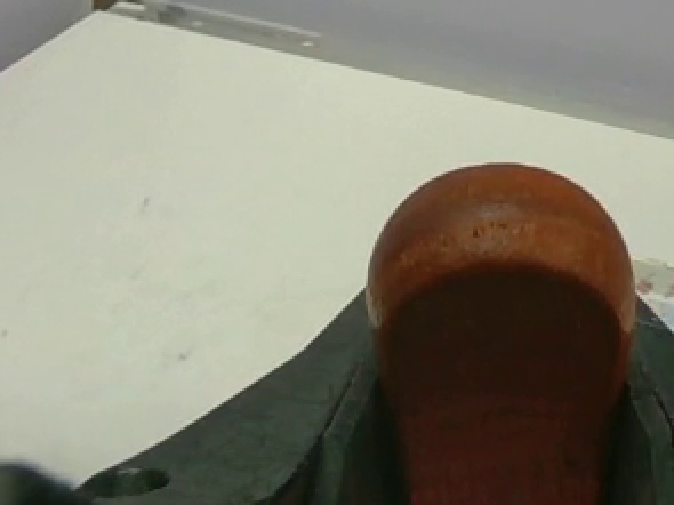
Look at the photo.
From where this photo was taken, how far away is point [142, 213]? Roughly is fine. Spell it out.
Sixty centimetres
From where this photo was taken, how far away is point [309, 99]? Roughly is fine. Spell it out.
Sixty-nine centimetres
From where this photo was taken, how far away is point [618, 69]? Roughly is fine. Spell it out.
Sixty-six centimetres
From where this photo was taken, how far away is point [275, 149]? Roughly is fine. Spell it out.
Sixty-four centimetres
From where this photo was taken, how far away is point [65, 355]? Roughly is fine. Spell it out.
Fifty-two centimetres
From where this photo was taken, how far away is point [199, 55]? Roughly is fine. Spell it out.
Seventy-four centimetres
how far away is point [490, 378] from the camera in this shot
Roughly is fine. Spell it out.
Ten centimetres
What is the distance between point [199, 55] and point [142, 213], measured point to point? Roughly is fine. Spell it out.
Eighteen centimetres
